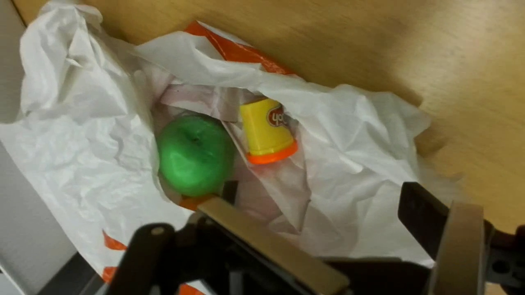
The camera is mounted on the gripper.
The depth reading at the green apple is 27.8 cm.
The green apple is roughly 7.3 cm across.
